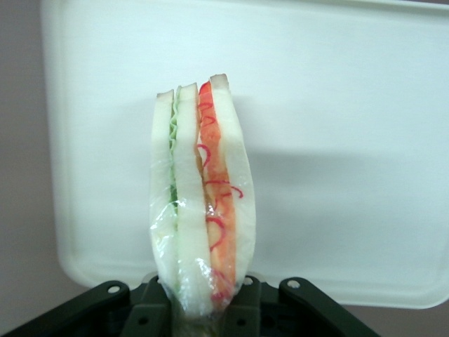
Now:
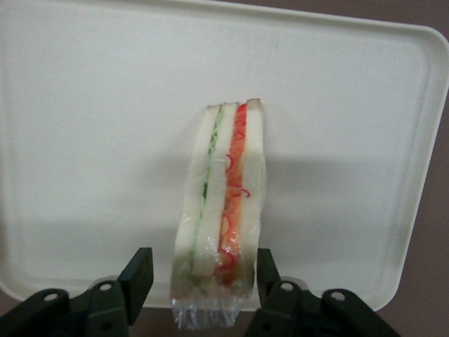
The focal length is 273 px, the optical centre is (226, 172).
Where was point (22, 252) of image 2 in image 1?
[93, 237]
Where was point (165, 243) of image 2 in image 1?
hidden
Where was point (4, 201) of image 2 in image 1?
[79, 188]
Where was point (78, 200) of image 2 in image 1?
[148, 188]
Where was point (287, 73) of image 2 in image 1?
[361, 62]
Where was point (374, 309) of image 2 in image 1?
[435, 304]
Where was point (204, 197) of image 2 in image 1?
moved
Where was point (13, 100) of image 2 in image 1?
[92, 90]
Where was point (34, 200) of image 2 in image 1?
[106, 187]
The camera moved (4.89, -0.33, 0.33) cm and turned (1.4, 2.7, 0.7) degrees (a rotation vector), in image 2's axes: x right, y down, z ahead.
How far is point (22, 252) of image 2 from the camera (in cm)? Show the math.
Match in image 1: (93, 237)
Lens distortion: small
Corrected for the turn = (93, 237) rotated by (-1.4, -2.7, -0.7) degrees = (77, 248)
Parallax in x = 77 - 22 = 55 px
Pixels from centre = 77 - 226 = -149 px
Depth = (focal length * move right - pixels from centre * move ahead) / parallax = (273 * 4.89 - (-149) * 0.33) / 55 = (1334.97 - (-49.17)) / 55 = 1384.14 / 55 = 25.2 cm
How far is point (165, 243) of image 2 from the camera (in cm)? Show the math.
Match in image 1: hidden, so can't triangulate
Depth: about 25.4 cm
